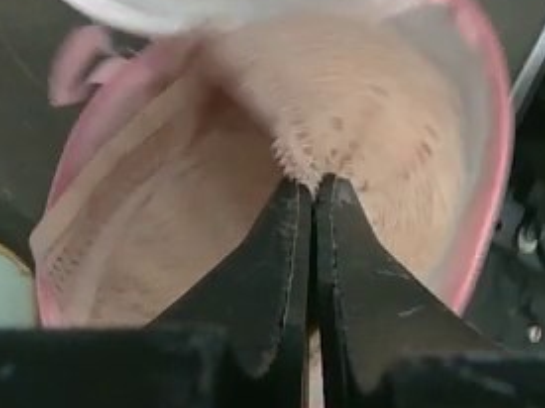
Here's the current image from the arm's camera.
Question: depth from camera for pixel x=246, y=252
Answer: Roughly 4.2 inches

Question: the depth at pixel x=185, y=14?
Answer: Roughly 9.6 inches

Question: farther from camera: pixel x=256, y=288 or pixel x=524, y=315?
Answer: Pixel x=524, y=315

